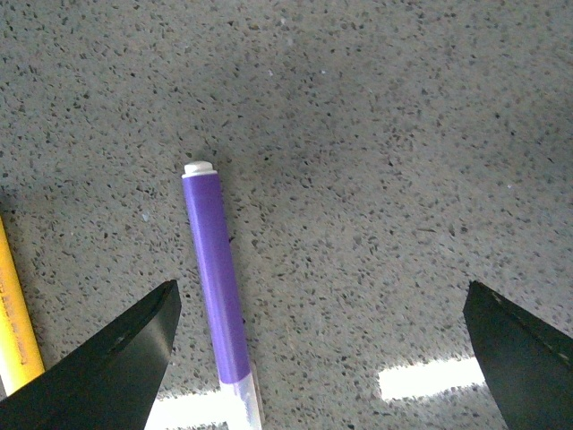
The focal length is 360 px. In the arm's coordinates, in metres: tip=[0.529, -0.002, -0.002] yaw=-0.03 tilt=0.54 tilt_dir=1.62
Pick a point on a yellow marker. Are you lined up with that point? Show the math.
Yellow marker: pixel (21, 360)
Spot straight below the gripper: (310, 269)
Error right in the image ≈ -0.129 m
Error up in the image ≈ -0.044 m
Image right, in the arm's axes = (cos(yaw), sin(yaw)) = (cos(-0.03), sin(-0.03)) = (1.000, -0.030)
Image up, in the arm's axes = (-sin(yaw), cos(yaw)) = (0.030, 1.000)
Move = error right × image right + error up × image up = -0.129 × (1.000, -0.030) + (-0.044) × (0.030, 1.000) = (-0.130, -0.040) m
Target = tip + move = (0.529, -0.002) + (-0.130, -0.040) = (0.399, -0.042) m
Length of the move = √((-0.130)² + (-0.040)²) = 0.136 m
Lined up (within 0.02 m)? 0.136 ≥ 0.02, so no
